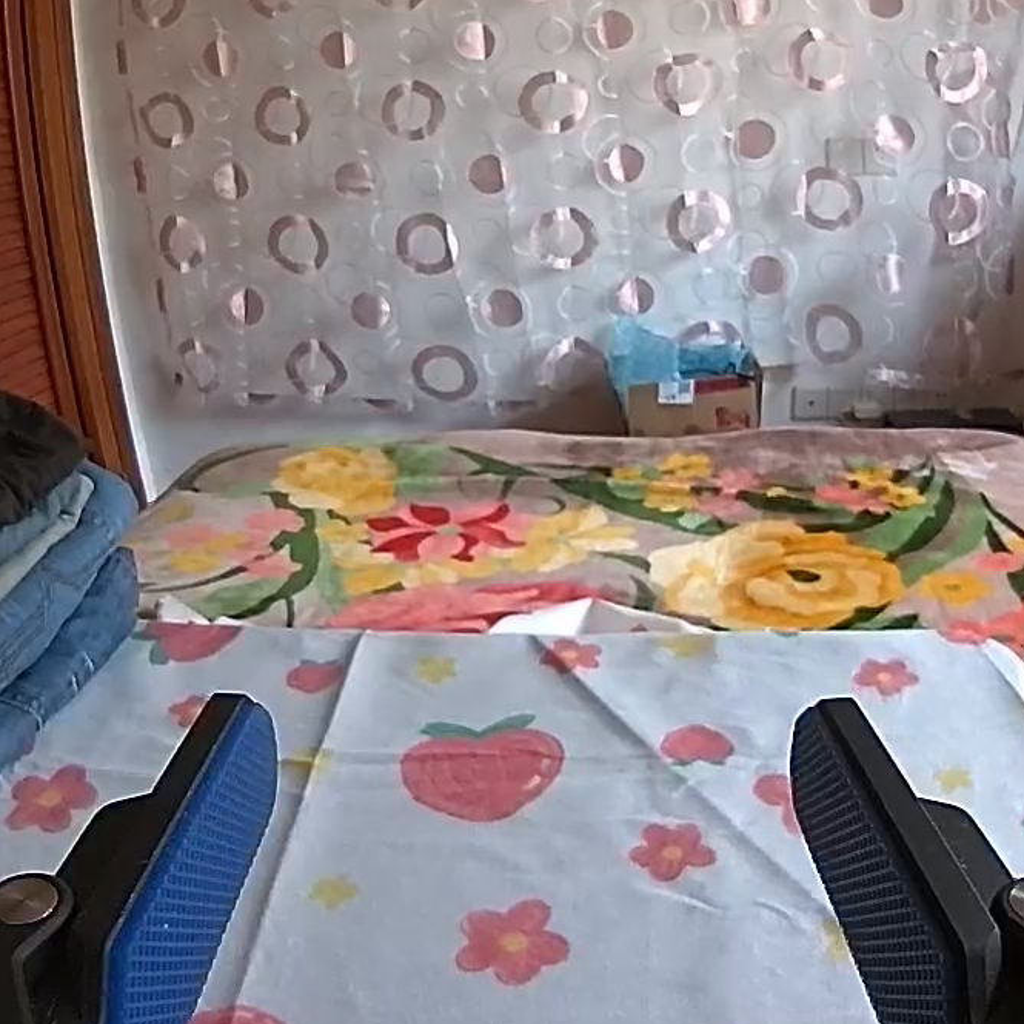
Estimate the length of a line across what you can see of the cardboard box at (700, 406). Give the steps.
True span ≈ 31.2 cm
Edge pixels: (625, 414), (760, 400)
Span in the image = sqrt((760 - 625)^2 + (414 - 400)^2) = 136 px
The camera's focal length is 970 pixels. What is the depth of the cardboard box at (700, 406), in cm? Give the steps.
Distance from the camera = focal length * true span / span in the image = 970 * 31.2 / 136 = 222.5 cm
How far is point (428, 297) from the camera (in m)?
2.393
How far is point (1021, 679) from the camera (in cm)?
50.5
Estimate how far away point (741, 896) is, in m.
0.386
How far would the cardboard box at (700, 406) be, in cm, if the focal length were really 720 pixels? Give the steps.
Distance from the camera = focal length * true span / span in the image = 720 * 31.2 / 136 = 165.2 cm
